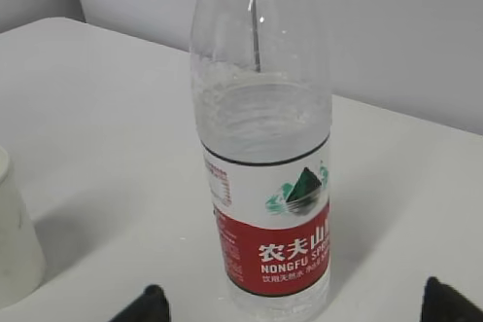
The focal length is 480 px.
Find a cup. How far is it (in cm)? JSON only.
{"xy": [17, 262], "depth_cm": 30.5}
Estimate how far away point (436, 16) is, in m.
0.439
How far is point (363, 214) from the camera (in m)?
0.371
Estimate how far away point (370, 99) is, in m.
0.530
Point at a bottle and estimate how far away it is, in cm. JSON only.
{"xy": [258, 51], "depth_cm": 19.0}
